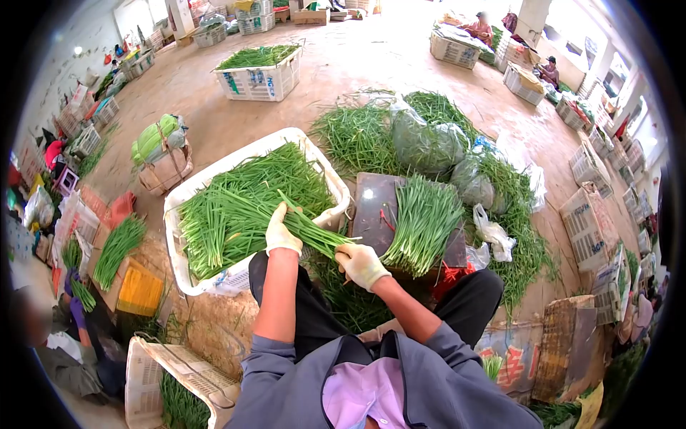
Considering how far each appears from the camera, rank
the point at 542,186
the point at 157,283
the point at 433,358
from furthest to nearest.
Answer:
the point at 542,186
the point at 157,283
the point at 433,358

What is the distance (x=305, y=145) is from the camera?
0.84 metres

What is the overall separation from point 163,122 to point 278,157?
92.7cm

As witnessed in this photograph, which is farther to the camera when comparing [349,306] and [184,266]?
[349,306]

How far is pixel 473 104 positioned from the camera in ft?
5.41

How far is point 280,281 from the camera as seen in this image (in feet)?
1.40

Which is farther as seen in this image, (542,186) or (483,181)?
(542,186)

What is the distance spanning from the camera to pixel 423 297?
2.810ft

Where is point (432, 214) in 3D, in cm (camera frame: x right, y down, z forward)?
(31.9, -0.5, 71.8)

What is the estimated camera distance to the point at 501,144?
4.241 feet

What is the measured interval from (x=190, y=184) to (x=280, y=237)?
644 mm

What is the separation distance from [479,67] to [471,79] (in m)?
0.70

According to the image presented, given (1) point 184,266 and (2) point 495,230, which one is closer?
(1) point 184,266

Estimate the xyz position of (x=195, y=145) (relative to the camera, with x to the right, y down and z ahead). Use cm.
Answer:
(-111.3, -54.0, 135.0)

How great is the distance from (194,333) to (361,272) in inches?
38.37

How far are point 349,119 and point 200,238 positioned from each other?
1109 millimetres

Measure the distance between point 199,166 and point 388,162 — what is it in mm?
1257

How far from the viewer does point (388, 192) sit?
33.01 inches

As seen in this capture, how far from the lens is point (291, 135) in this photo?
34.65 inches

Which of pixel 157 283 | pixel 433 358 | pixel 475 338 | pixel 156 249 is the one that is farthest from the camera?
pixel 156 249

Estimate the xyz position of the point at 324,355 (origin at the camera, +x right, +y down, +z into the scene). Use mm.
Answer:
(-26, 228, 306)

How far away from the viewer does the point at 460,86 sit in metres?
1.81

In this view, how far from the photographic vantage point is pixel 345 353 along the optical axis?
409 millimetres
